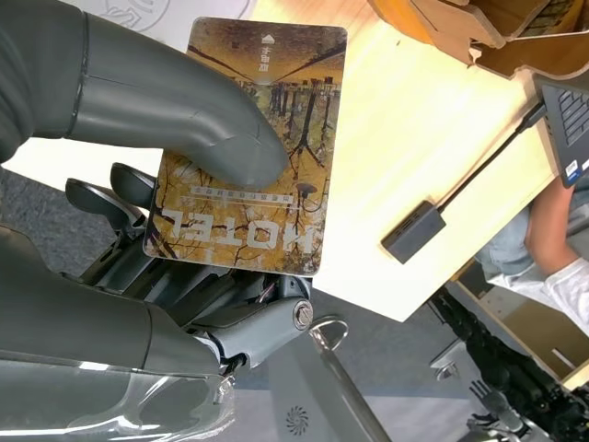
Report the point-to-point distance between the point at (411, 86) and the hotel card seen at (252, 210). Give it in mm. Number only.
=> 250
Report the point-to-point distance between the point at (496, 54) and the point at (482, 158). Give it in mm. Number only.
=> 257
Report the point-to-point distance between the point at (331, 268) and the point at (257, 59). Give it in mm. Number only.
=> 315
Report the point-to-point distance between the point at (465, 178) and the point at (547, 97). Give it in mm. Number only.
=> 104
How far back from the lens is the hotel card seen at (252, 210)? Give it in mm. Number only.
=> 120
